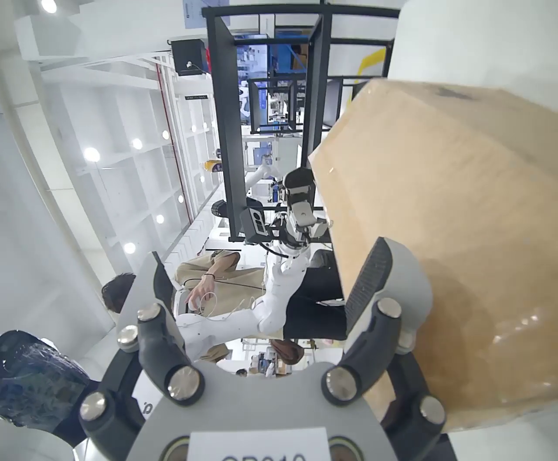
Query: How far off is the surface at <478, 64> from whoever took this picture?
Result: 24.8 cm
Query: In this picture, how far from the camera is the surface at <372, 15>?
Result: 55.2 cm
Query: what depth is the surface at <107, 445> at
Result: 6.3 cm
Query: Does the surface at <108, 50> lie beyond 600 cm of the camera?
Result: No
